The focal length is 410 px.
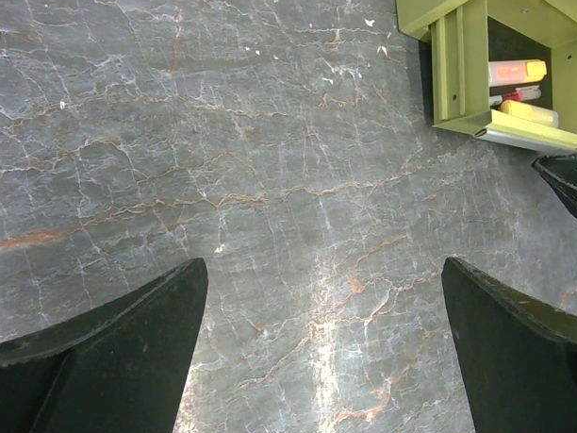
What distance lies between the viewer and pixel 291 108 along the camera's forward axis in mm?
281

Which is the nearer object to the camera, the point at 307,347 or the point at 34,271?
the point at 34,271

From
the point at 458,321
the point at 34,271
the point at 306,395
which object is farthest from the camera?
the point at 306,395

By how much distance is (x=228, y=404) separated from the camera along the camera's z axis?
234 mm

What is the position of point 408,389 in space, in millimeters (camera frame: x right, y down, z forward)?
(93, 134, 307)

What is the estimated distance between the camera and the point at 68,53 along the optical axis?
21.5cm

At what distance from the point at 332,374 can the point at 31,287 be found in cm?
18.0

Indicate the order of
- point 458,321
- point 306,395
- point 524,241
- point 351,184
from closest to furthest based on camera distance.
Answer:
point 458,321 → point 306,395 → point 351,184 → point 524,241

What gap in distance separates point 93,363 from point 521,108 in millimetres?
437

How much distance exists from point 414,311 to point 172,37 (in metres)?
0.258

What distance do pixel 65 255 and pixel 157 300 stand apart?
11.7cm

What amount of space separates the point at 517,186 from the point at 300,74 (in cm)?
28.8

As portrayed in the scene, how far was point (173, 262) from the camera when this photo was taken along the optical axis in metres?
0.229

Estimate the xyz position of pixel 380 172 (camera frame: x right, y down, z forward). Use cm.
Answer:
(7.3, -3.5, 31.8)

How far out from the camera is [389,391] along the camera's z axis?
0.296 meters

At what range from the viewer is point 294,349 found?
0.260m

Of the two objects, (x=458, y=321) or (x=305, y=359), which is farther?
(x=305, y=359)

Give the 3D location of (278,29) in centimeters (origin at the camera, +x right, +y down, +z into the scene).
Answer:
(-0.6, -12.9, 28.3)

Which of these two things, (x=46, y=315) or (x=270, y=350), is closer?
(x=46, y=315)

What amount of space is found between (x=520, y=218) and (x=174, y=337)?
41.9 cm

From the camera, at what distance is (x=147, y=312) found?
104mm

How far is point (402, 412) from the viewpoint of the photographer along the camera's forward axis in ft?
0.984

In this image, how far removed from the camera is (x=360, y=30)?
1.071 feet
